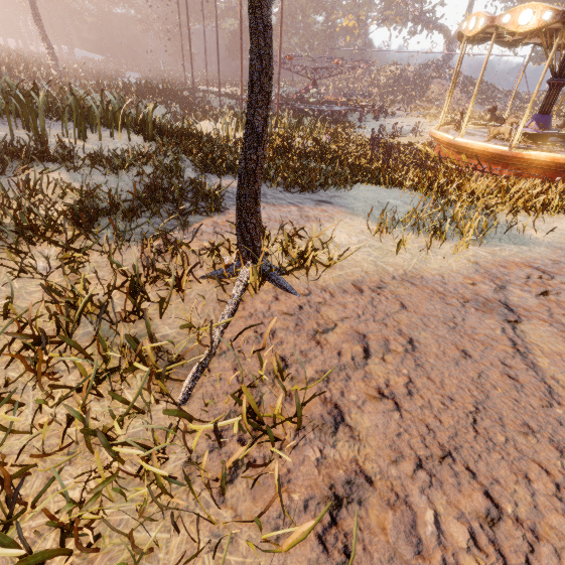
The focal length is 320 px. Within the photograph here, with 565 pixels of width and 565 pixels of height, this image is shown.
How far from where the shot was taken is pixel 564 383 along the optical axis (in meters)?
2.58

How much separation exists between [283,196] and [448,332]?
3852mm

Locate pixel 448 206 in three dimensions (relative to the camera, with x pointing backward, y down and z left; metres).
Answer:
(-6.02, -1.39, -3.07)

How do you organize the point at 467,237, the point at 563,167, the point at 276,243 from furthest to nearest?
the point at 563,167
the point at 467,237
the point at 276,243

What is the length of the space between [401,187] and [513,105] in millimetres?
60286

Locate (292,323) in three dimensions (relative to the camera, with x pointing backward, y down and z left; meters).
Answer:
(-2.95, 0.38, -0.09)

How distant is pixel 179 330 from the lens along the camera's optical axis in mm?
2687

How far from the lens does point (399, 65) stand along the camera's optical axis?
5331 centimetres

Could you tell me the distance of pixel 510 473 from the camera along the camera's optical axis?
1.94 metres

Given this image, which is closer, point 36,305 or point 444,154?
point 36,305

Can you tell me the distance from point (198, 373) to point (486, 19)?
47.1 feet

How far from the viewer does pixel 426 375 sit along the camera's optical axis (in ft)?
8.40

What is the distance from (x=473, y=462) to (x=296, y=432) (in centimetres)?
110

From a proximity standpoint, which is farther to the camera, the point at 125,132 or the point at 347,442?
the point at 125,132

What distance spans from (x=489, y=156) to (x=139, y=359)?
44.6 feet

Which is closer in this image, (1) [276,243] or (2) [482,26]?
(1) [276,243]

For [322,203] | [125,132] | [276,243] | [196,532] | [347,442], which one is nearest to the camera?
[196,532]

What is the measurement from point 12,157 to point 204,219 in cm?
371

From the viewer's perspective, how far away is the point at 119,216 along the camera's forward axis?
14.3ft

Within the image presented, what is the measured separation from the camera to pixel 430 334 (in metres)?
2.98

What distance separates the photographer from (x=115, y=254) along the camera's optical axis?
3545 mm

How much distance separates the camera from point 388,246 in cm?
448

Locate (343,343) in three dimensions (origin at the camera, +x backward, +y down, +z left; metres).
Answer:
(-2.79, 0.54, -0.53)
